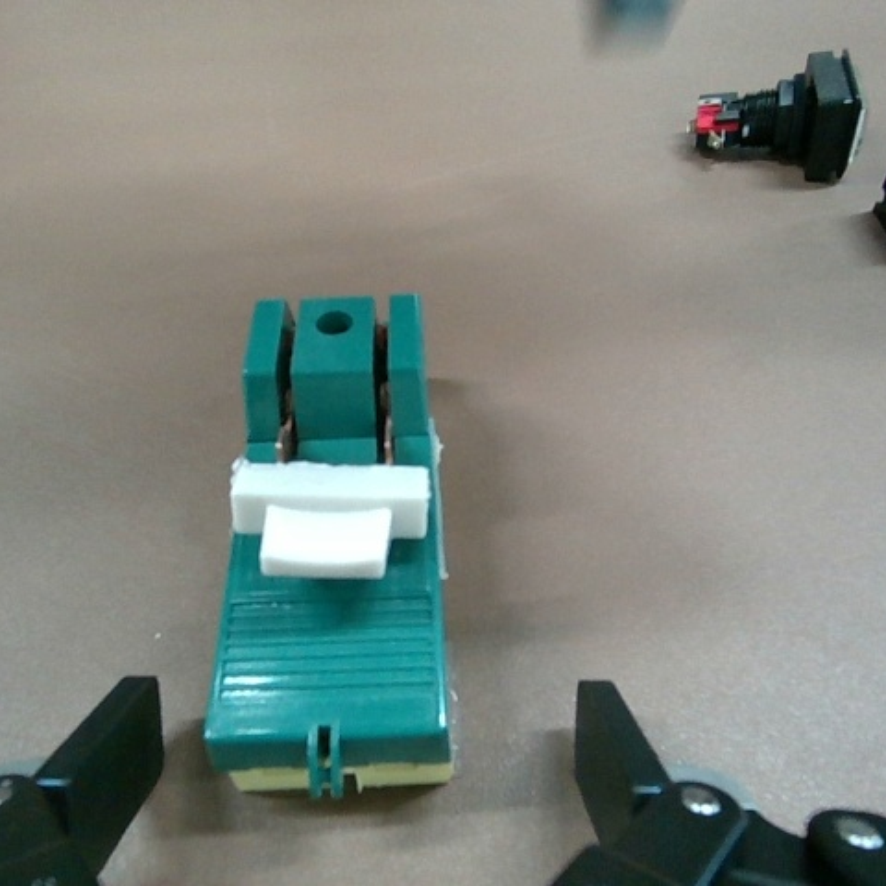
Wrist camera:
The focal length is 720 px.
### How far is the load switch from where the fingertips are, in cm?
My estimate: 5.2 centimetres.

